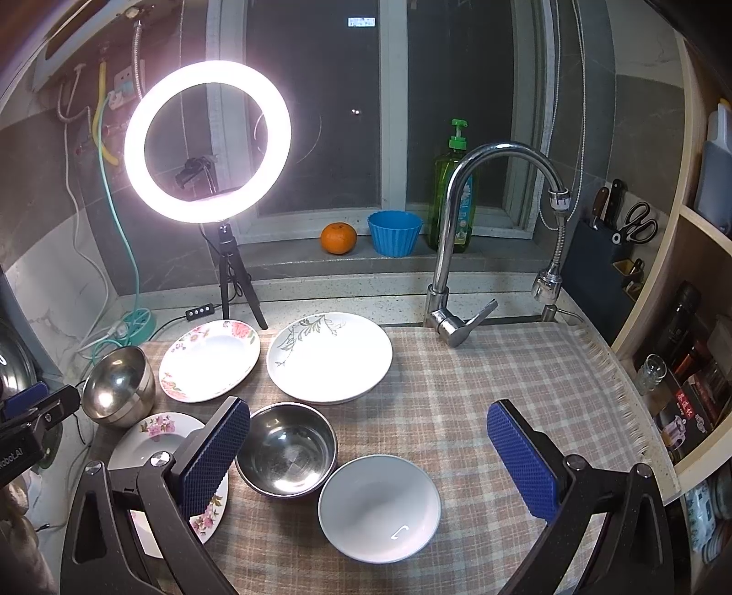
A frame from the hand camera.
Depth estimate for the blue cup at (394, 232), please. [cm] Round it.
52 cm
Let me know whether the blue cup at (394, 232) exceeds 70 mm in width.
yes
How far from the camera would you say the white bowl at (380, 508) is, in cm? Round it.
25 cm
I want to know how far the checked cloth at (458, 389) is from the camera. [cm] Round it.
38 cm
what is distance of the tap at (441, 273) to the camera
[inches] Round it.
16 in
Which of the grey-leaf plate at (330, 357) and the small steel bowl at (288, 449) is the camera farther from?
the grey-leaf plate
